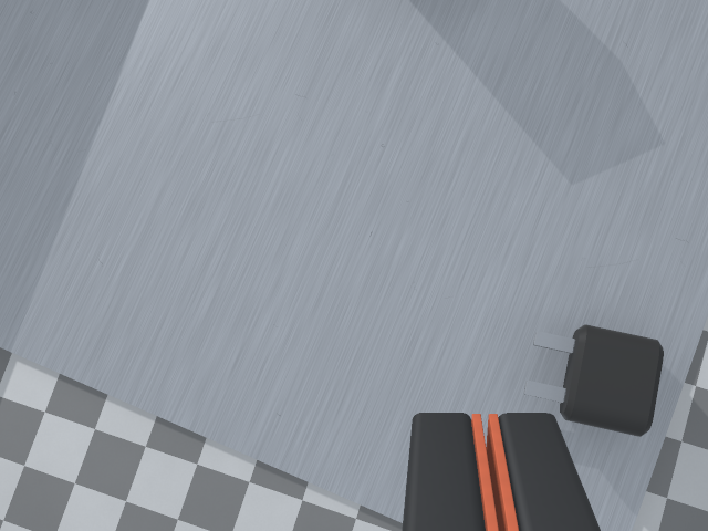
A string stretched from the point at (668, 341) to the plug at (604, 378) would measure 5 cm.
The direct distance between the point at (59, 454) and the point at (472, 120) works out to 25 cm.
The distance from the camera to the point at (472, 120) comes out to 37 cm.
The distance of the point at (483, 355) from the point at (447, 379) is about 2 cm.
